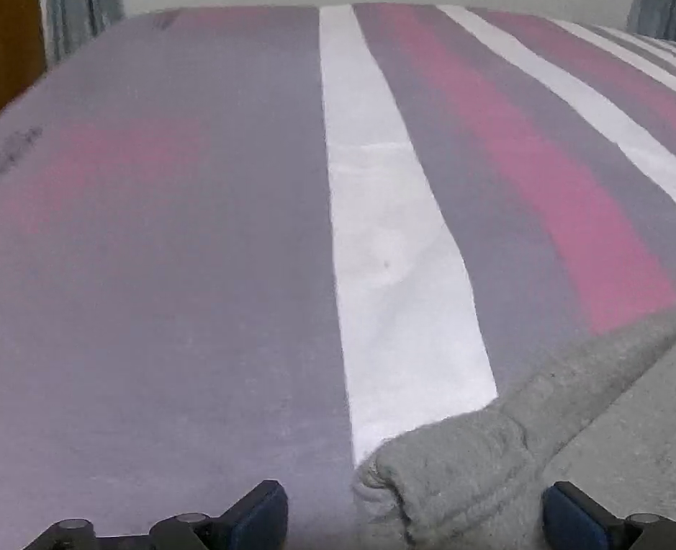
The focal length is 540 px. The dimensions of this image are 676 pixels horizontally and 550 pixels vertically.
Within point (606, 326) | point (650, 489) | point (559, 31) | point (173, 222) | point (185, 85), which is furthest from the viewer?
point (559, 31)

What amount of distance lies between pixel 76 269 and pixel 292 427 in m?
0.123

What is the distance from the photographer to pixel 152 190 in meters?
0.258

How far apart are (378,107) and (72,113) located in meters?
0.236

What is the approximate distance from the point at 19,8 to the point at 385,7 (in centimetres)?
101.7

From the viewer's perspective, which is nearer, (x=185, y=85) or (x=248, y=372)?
(x=248, y=372)

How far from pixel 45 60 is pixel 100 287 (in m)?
1.387

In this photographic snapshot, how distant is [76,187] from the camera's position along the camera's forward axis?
26.7cm

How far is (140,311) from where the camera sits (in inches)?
7.31

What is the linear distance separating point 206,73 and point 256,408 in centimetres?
36.6

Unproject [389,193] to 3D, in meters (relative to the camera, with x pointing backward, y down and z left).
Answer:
(-0.254, -0.039, -0.023)

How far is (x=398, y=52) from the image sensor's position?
1.629 feet

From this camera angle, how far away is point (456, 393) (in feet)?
0.508

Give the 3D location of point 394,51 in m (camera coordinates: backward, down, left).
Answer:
(-0.501, -0.223, -0.049)

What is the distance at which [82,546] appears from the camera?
7.8 centimetres

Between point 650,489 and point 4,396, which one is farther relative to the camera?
point 4,396

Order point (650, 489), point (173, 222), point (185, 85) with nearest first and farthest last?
point (650, 489) < point (173, 222) < point (185, 85)

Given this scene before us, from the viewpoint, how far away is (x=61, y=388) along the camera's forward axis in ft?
0.511

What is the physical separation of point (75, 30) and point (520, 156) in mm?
1305

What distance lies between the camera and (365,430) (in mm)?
144

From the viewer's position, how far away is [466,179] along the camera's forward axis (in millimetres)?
270

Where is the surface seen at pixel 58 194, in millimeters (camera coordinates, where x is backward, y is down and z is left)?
(-262, -48, 152)

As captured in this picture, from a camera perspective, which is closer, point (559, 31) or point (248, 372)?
point (248, 372)
